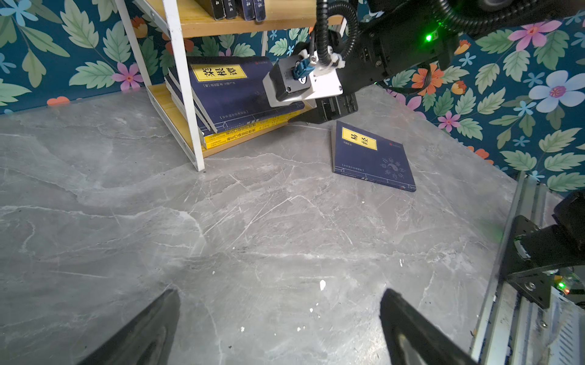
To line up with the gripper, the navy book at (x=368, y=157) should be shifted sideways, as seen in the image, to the left.
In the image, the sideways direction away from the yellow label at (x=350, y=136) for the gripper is left.
